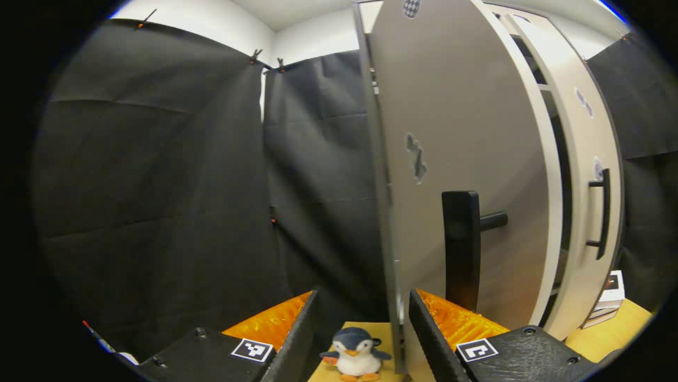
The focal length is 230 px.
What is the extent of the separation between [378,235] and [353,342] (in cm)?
56.1

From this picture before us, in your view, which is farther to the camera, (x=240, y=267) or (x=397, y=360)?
(x=240, y=267)

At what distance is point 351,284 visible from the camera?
957mm

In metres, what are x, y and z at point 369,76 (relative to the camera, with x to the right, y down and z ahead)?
(0.043, -0.218, 0.329)

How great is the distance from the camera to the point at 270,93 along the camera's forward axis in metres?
1.079

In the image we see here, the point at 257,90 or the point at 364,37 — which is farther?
the point at 257,90

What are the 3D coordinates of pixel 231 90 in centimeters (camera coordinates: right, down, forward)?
(-50.4, -50.7, 83.7)

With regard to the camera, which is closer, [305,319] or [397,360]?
[305,319]

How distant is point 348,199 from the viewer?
3.168ft

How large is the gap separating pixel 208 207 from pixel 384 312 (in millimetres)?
926

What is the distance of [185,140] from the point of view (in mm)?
644

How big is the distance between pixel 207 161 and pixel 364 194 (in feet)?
2.161

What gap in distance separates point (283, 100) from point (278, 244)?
2.657 feet

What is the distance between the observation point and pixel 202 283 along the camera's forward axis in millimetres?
607

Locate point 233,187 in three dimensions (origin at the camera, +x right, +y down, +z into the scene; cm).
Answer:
(-42.8, -1.9, 84.0)

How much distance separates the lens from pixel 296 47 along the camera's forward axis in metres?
1.379

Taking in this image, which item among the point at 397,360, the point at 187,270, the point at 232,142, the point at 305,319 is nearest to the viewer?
the point at 305,319

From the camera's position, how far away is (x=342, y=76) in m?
0.995

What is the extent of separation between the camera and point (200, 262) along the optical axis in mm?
631

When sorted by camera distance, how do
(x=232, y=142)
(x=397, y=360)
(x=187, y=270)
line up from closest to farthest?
1. (x=397, y=360)
2. (x=187, y=270)
3. (x=232, y=142)

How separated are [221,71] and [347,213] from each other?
0.930 metres

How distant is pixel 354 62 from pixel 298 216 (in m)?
0.912

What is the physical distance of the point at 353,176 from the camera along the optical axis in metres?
0.965
